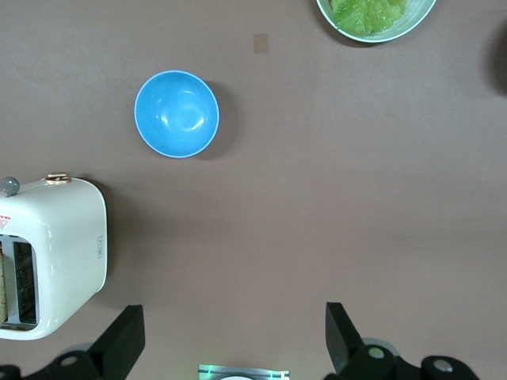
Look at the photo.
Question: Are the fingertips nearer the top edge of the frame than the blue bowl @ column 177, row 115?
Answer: nope

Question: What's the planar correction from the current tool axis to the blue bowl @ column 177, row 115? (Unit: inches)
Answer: left 5.0 inches / up 6.5 inches

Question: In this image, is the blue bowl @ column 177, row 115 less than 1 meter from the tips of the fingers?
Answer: yep

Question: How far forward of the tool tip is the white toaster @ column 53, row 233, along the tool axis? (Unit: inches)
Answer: 10.4 inches

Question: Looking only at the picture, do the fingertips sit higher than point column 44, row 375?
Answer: yep

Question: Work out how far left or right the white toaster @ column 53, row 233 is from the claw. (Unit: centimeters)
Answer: left 27.5 centimeters

